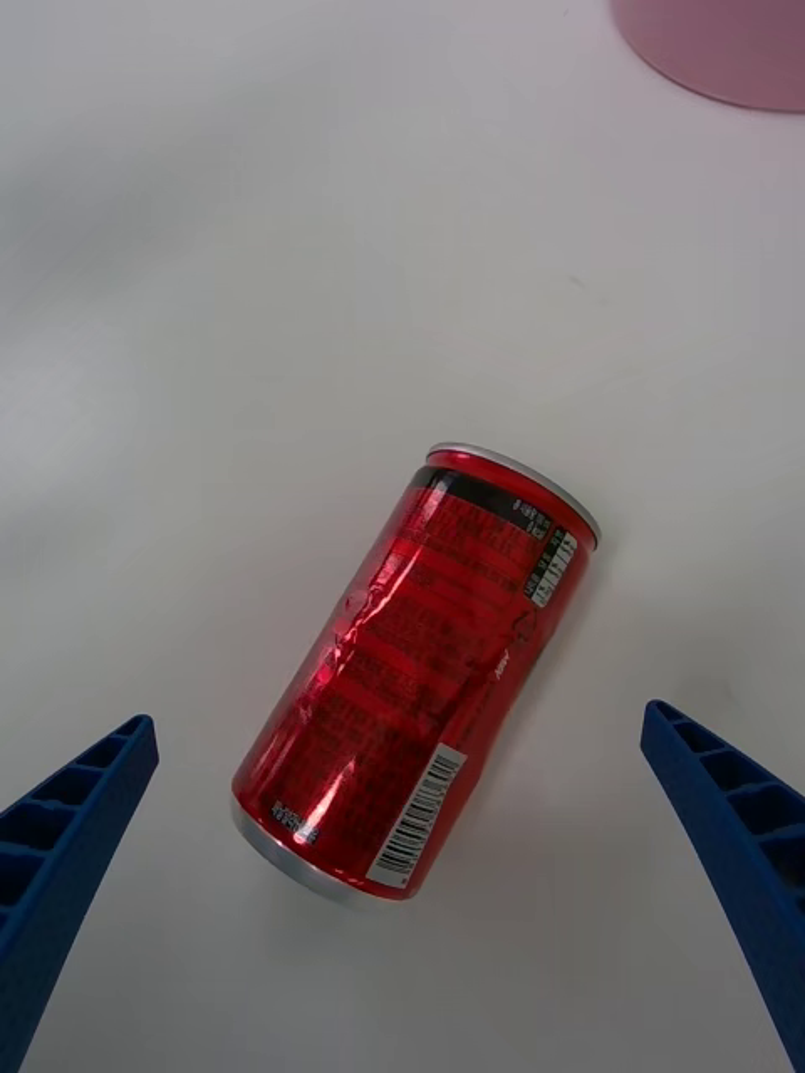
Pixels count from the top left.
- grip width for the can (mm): 48
